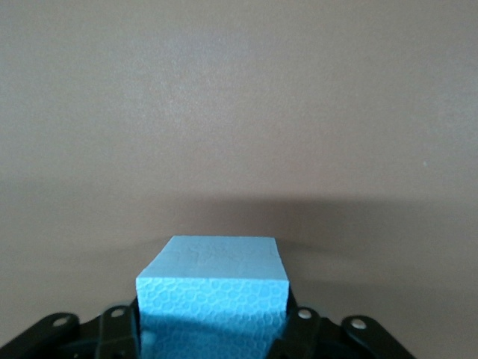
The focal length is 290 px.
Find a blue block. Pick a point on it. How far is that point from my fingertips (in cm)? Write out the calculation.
Where the fingertips would meet: at (221, 286), depth ≈ 16.4 cm
Blue block: at (213, 293), depth ≈ 11.6 cm
Ahead = object depth - fingertip depth = 11.6 - 16.4 = -4.8 cm
Right of the fingertips ≈ 0.0 cm
Down from the fingertips ≈ -1.4 cm
Total distance = √(ahead² + right² + down²) = √((-4.8)² + 0.0² + (-1.4)²) = 5.0 cm
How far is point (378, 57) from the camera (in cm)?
15.9
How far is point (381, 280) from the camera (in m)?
0.169
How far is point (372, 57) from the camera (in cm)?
15.9
